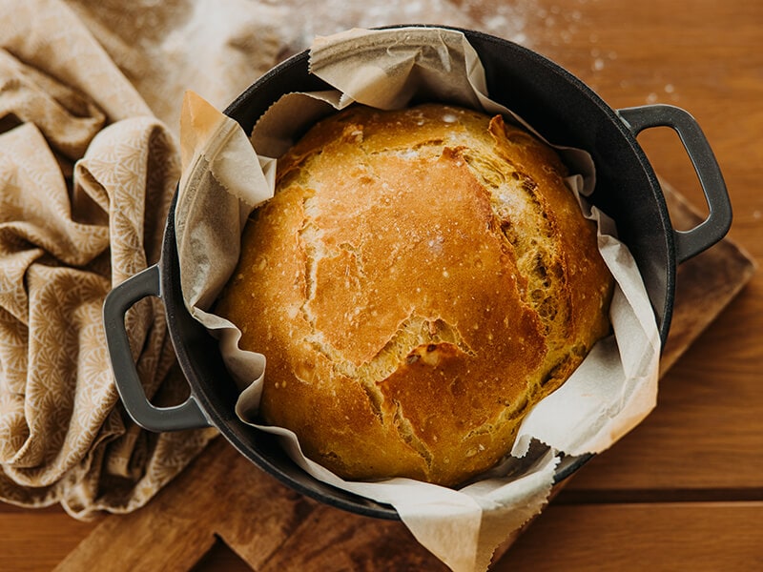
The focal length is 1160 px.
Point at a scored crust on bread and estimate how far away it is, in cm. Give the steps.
Pixel: (416, 290)
Opposite edges: (327, 467), (502, 121)
Size in pixels = sqrt((502 - 327)**2 + (467 - 121)**2) = 388 px
Physical size ~ 19.1 cm
Distance = focal length * physical size / size in pixels = 1160 * 19.1 / 388 = 57.1 cm
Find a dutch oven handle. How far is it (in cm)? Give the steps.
Pixel: (128, 365)
Opposite edges: (118, 287), (164, 430)
Size in pixels = sqrt((164 - 118)**2 + (430 - 287)**2) = 150 px
Physical size ~ 7.3 cm
Distance = focal length * physical size / size in pixels = 1160 * 7.3 / 150 = 56.5 cm
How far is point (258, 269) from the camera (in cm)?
59.3
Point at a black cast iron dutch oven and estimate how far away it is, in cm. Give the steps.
Pixel: (552, 121)
Opposite edges: (118, 388), (690, 121)
Size in pixels = sqrt((690 - 118)**2 + (388 - 121)**2) = 631 px
Physical size ~ 31.7 cm
Distance = focal length * physical size / size in pixels = 1160 * 31.7 / 631 = 58.3 cm
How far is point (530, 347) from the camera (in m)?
0.568
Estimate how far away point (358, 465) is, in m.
0.584
